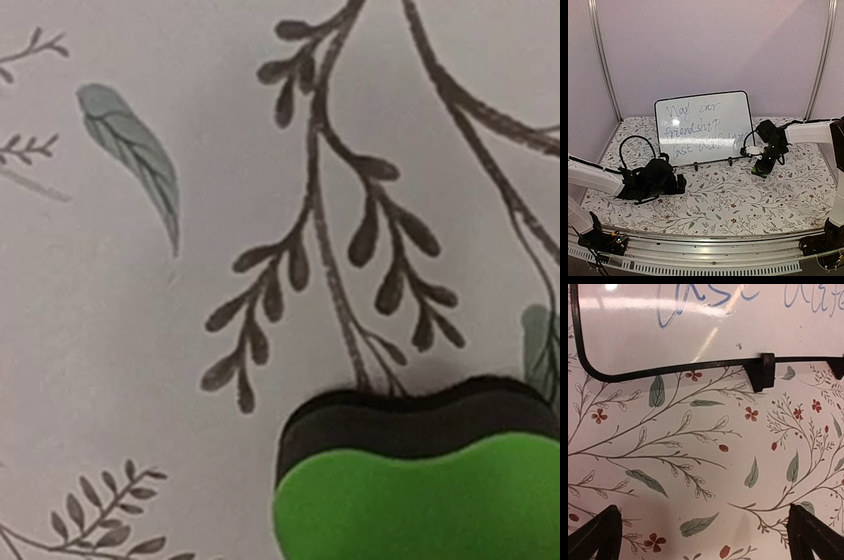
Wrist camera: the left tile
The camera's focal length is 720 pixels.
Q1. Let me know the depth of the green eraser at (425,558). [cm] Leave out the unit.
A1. 8.2

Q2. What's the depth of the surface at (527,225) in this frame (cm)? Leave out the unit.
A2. 9.0

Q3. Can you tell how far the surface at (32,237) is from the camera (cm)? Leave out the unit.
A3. 9.8

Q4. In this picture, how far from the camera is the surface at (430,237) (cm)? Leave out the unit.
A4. 9.2

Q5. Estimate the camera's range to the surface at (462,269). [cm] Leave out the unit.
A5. 9.2

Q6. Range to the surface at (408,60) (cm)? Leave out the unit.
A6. 8.6

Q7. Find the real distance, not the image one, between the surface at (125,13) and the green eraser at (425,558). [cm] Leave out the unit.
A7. 7.8

